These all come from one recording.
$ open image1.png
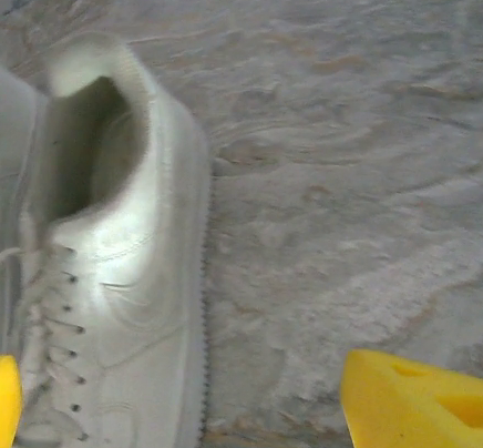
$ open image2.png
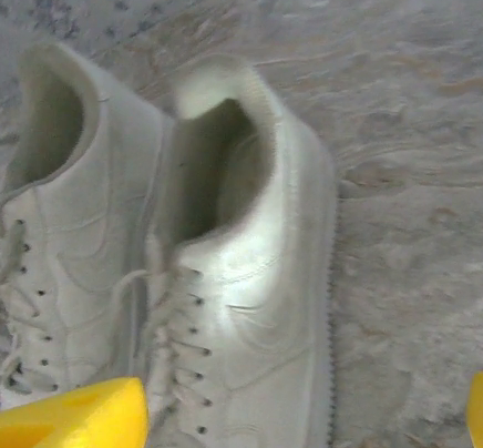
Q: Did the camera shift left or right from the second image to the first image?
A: right
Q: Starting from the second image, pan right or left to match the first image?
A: right
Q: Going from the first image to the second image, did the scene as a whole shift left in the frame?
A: no
